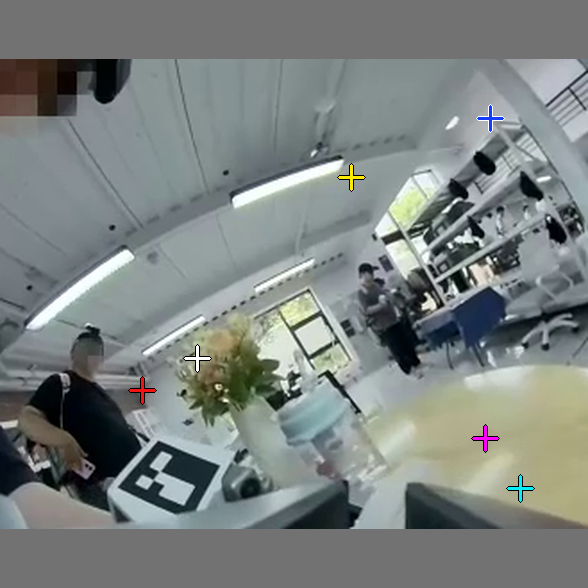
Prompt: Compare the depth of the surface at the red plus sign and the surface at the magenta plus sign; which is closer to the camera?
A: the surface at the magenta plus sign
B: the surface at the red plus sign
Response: A

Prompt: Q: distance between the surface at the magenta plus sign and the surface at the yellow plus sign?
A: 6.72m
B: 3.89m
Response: B

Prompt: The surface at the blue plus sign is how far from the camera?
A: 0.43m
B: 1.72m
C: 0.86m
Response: B

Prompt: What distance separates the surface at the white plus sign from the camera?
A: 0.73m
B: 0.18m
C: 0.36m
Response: C

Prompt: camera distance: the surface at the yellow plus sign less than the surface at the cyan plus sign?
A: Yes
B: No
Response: B

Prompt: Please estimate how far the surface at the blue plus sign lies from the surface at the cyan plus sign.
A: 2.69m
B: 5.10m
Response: A

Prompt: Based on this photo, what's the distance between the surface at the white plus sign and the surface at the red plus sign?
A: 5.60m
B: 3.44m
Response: A

